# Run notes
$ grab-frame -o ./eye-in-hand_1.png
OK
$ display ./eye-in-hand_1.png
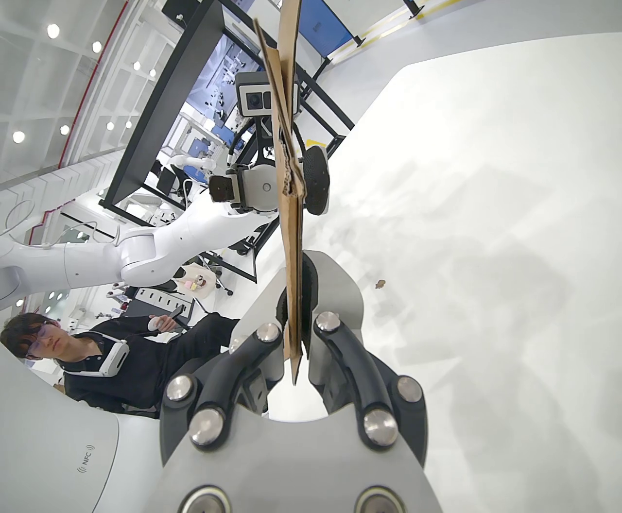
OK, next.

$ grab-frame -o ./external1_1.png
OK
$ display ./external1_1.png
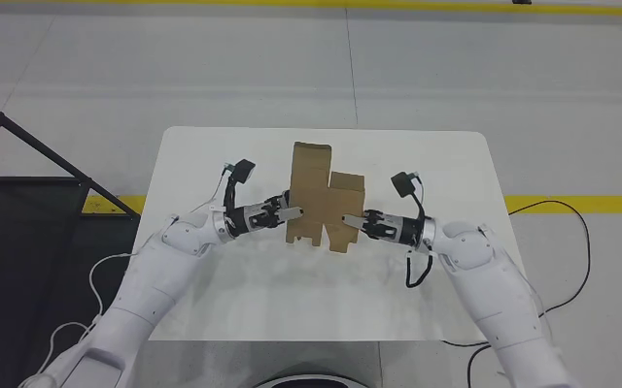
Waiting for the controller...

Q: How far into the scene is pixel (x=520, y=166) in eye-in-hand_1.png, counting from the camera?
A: 0.215 m.
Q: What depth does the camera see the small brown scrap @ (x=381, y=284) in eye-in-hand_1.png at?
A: 0.285 m.
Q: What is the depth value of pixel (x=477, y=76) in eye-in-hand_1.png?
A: 0.314 m.
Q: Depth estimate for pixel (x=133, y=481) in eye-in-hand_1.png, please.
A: 0.336 m.
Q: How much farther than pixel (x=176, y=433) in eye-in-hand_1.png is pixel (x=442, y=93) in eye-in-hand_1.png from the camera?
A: 0.301 m.
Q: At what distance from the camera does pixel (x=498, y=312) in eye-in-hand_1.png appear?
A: 0.180 m.
